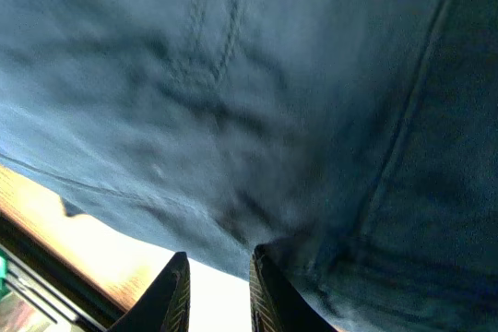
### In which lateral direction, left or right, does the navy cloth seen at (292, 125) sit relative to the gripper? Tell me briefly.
I'm going with right.

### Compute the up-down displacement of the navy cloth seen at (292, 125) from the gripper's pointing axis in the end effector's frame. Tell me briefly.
3 cm up in the tool frame.

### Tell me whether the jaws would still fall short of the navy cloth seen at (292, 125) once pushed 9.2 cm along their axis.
nope

